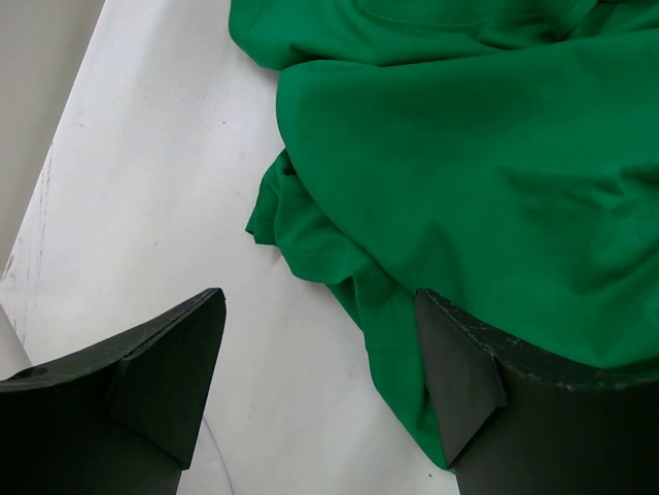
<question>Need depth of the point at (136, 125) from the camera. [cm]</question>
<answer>Approximately 44 cm.</answer>
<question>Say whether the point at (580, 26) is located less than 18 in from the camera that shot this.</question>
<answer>Yes.</answer>
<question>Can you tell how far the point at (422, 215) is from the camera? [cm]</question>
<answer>Approximately 20 cm.</answer>
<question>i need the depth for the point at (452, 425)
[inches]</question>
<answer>Approximately 4 in.</answer>
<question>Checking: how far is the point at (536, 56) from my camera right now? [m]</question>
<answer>Approximately 0.19 m.</answer>
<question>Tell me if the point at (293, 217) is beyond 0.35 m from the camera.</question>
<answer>No.</answer>
